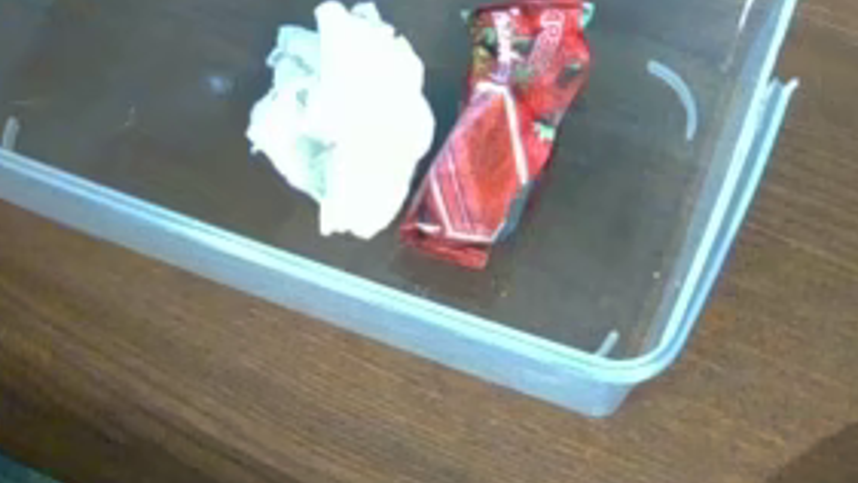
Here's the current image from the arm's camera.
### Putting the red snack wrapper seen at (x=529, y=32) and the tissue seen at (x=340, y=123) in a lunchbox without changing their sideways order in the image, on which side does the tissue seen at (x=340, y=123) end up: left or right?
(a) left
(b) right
a

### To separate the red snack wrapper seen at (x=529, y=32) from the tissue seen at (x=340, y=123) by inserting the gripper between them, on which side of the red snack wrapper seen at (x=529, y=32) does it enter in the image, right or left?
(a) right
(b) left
b

